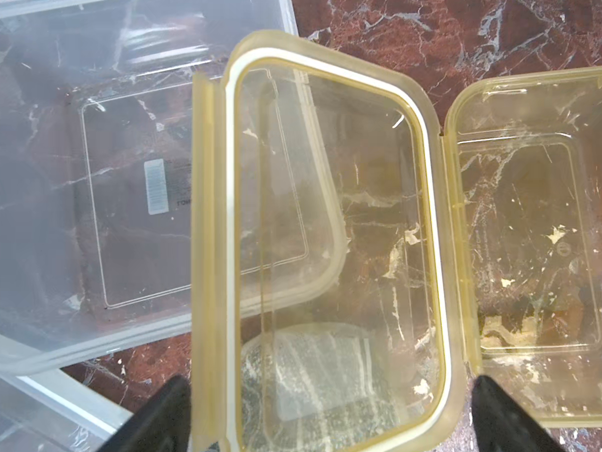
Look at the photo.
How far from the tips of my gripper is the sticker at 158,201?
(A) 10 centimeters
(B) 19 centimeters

(B)

